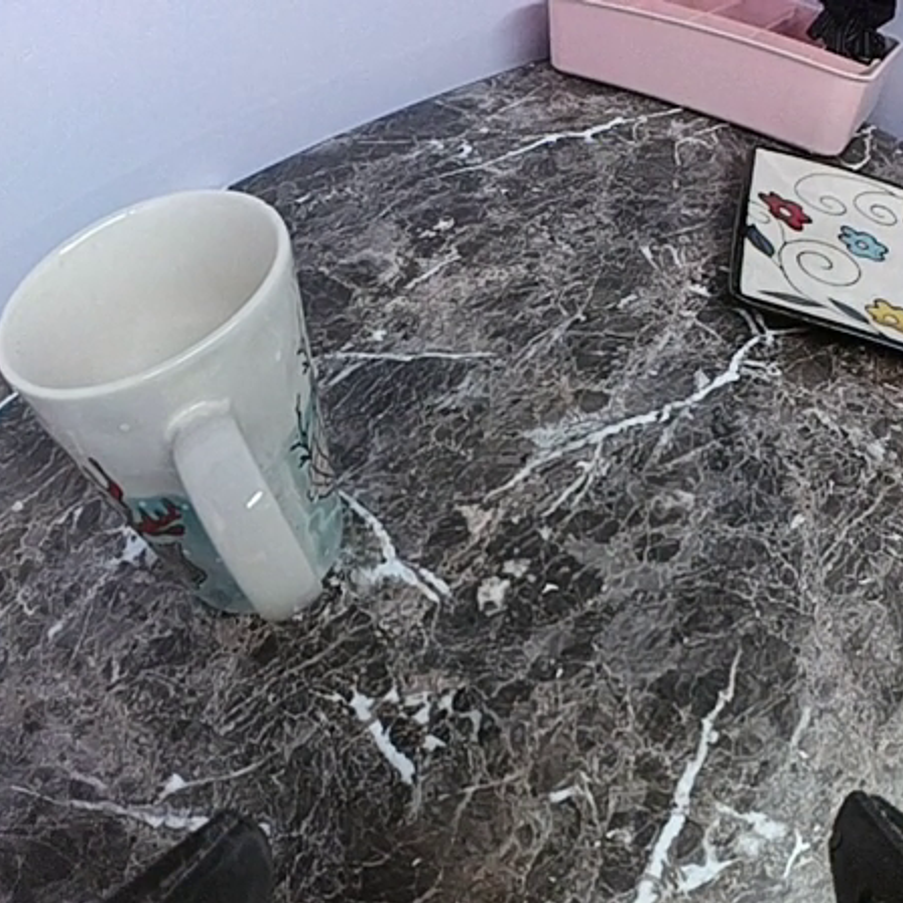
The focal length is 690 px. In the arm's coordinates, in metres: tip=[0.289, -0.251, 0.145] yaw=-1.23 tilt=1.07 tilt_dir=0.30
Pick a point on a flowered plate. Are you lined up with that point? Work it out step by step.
Flowered plate: at (843, 250)
Where the gripper would land if lowered straight down: (525, 900)
Error right in the picture ≈ 0.207 m
Error up in the picture ≈ 0.354 m
Picture right, in the arm's axes = (cos(yaw), sin(yaw)) = (cos(-1.23), sin(-1.23)) = (0.334, -0.942)
Picture up, in the arm's axes = (-sin(yaw), cos(yaw)) = (0.942, 0.334)
Move = error right × picture right + error up × picture up = 0.207 × (0.334, -0.942) + 0.354 × (0.942, 0.334) = (0.403, -0.077) m
Goal = tip + move = (0.289, -0.251) + (0.403, -0.077) = (0.692, -0.328) m
Distance to move = √(0.403² + (-0.077)²) = 0.410 m
Lined up (within 0.02 m)? 0.410 ≥ 0.02, so no
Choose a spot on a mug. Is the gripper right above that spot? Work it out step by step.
Mug: at (154, 341)
Where the gripper would land if lowered straight down: (525, 900)
Error right in the picture ≈ -0.135 m
Error up in the picture ≈ 0.160 m
Picture right, in the arm's axes = (cos(yaw), sin(yaw)) = (cos(-1.23), sin(-1.23)) = (0.334, -0.942)
Picture up, in the arm's axes = (-sin(yaw), cos(yaw)) = (0.942, 0.334)
Move = error right × picture right + error up × picture up = -0.135 × (0.334, -0.942) + 0.160 × (0.942, 0.334) = (0.106, 0.181) m
Goal = tip + move = (0.289, -0.251) + (0.106, 0.181) = (0.395, -0.070) m
Distance to move = √(0.106² + 0.181²) = 0.210 m
Lined up (within 0.02 m)? 0.210 ≥ 0.02, so no
